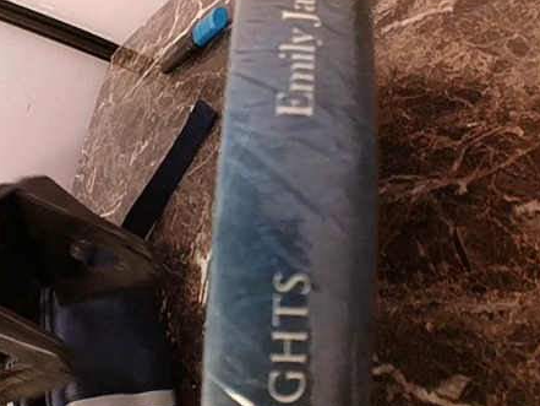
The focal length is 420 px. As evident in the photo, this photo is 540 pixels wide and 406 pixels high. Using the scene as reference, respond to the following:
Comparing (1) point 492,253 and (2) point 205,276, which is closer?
(1) point 492,253

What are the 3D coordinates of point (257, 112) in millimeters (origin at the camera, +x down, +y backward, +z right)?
(-14, -62, -2)

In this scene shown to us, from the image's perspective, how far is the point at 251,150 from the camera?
0.061m

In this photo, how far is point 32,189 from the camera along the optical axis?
17.2 centimetres

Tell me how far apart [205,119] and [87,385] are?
205 mm

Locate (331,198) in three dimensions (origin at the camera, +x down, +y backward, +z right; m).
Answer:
(-0.001, -0.059, 0.009)

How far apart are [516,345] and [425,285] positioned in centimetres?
4.3

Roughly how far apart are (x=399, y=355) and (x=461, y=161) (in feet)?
0.257

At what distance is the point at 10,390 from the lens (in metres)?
0.124

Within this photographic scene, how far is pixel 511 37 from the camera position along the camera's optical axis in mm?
142

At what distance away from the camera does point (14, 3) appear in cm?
59.8

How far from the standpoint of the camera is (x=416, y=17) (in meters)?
0.184

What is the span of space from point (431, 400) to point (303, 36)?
0.130m

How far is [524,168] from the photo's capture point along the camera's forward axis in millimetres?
129

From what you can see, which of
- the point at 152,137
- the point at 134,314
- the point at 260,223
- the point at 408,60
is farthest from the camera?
the point at 152,137

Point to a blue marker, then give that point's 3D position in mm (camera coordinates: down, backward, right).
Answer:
(198,30), at (-154, -350, -63)

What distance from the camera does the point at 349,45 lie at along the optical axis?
0.066m

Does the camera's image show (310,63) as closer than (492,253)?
Yes
